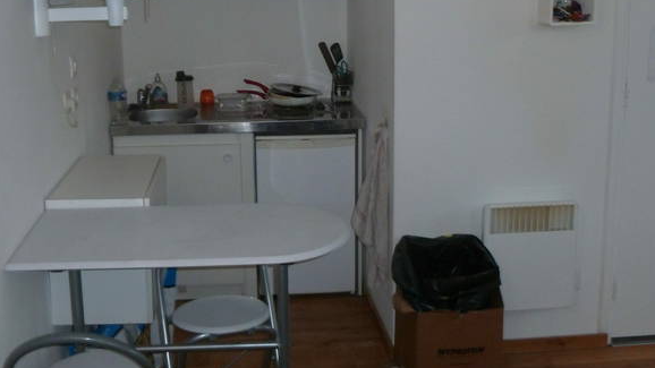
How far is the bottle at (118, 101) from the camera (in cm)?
349.3
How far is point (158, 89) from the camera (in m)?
3.823
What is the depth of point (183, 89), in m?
3.896
